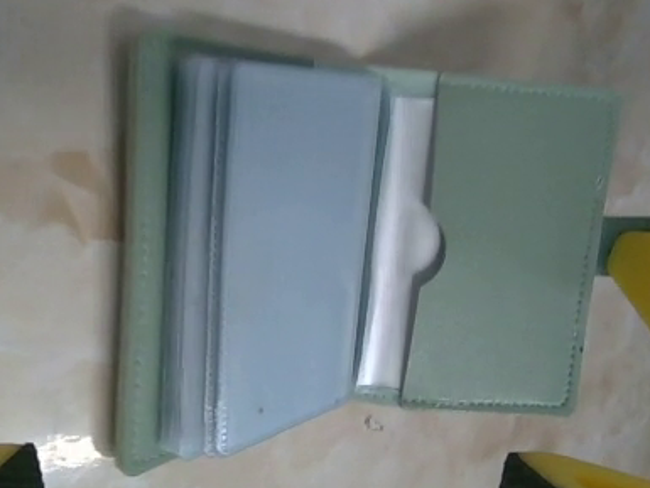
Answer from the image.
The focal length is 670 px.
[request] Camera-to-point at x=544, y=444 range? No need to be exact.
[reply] Looks like 34 cm.
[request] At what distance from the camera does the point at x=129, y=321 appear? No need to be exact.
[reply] Roughly 15 cm from the viewpoint.
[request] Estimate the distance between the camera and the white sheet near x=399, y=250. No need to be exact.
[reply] Close to 20 cm.
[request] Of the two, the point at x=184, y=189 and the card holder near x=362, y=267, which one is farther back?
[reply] I'd go with the card holder near x=362, y=267.
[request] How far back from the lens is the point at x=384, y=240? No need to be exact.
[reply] 20 cm or so.
